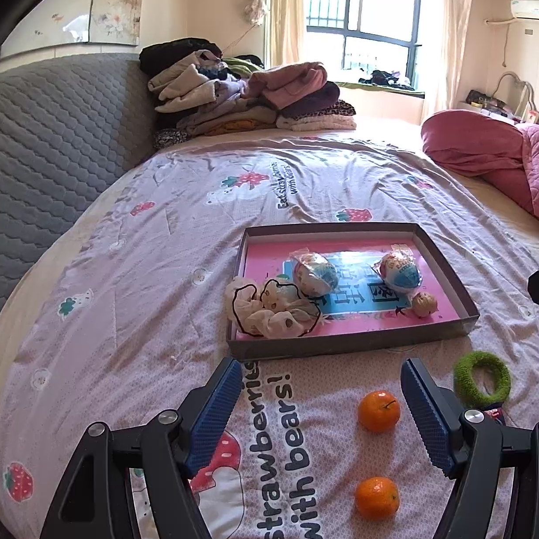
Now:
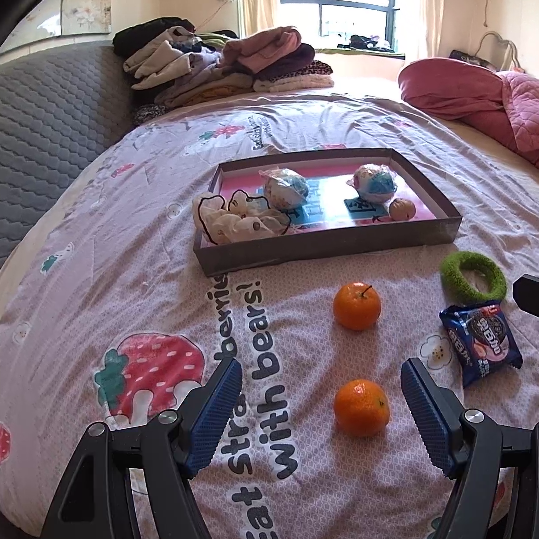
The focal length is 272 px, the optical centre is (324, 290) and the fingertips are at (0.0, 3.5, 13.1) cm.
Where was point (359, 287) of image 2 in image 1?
[383, 399]
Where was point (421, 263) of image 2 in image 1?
[438, 362]
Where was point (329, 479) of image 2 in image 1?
out of view
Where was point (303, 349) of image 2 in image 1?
[330, 446]
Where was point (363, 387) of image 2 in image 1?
[381, 487]
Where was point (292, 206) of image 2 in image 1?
[321, 295]
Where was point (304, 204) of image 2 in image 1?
[332, 293]
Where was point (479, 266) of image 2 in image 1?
[488, 365]
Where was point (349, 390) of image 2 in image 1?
[368, 487]
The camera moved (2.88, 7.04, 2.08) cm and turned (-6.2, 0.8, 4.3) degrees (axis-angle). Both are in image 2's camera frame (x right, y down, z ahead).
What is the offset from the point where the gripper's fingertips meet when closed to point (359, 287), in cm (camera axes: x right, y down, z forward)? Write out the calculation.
Same point in image 1: (383, 399)
Lens distortion: too large to triangulate
Depth by eye ≈ 21.5 cm
Right of the camera = (x − centre x) × depth / focal length = (359 − 324) × 21.5 / 272 = 2.8 cm
Down from the camera = (y − centre y) × depth / focal length = (287 − 290) × 21.5 / 272 = -0.2 cm
From the fingertips = (right, down, depth) − fingertips = (2.8, -0.2, 21.5) − (0.0, 3.5, 13.1) = (2.8, -3.7, 8.4) cm
Is that point where the fingertips would close? no
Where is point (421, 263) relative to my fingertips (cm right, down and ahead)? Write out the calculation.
Same point in image 1: (438, 362)
Lens distortion: too large to triangulate
Depth by eye ≈ 27.4 cm
Right of the camera ≈ 10.4 cm
Down from the camera ≈ -2.9 cm
From the fingertips = (right, down, depth) − fingertips = (10.4, -2.9, 27.4) − (0.0, 3.5, 13.1) = (10.4, -6.4, 14.3) cm
Is that point where the fingertips would close? no
